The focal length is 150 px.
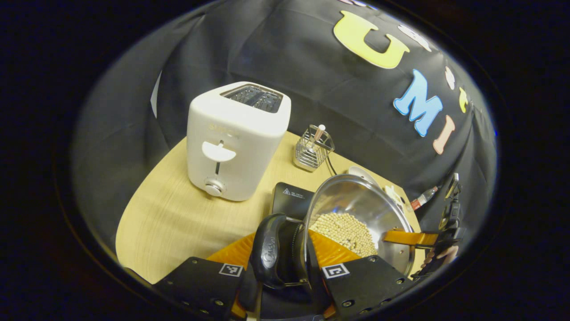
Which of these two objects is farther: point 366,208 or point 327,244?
point 366,208

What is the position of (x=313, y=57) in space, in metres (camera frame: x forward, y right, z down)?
(0.269, 0.078, -0.319)

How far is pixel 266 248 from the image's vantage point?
0.292 feet

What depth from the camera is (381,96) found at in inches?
12.61

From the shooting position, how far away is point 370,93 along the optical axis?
12.72 inches

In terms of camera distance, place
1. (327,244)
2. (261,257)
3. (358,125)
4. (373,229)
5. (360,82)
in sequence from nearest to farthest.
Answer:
(261,257)
(327,244)
(373,229)
(360,82)
(358,125)

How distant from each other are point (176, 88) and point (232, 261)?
48.3cm

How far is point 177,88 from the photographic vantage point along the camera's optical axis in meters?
0.276

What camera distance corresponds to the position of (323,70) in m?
0.295

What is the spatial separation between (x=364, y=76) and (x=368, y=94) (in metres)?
0.066

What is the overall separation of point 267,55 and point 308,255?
0.443 meters

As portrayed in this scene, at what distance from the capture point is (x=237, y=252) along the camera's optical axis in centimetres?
8.7

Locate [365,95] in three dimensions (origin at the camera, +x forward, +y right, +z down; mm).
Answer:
(331, 247, -233)

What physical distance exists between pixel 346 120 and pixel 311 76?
184mm

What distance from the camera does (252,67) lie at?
0.953 ft

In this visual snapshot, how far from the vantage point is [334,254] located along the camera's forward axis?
0.084 metres

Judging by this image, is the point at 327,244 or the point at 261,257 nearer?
the point at 261,257

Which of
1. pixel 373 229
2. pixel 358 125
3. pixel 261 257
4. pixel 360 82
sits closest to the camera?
pixel 261 257

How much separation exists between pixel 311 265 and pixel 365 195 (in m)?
0.221

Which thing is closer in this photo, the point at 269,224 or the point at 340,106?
the point at 269,224

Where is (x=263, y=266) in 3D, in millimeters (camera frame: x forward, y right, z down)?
(74, -14, 81)

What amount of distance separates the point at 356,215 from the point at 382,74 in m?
0.450

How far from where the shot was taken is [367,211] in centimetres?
24.3
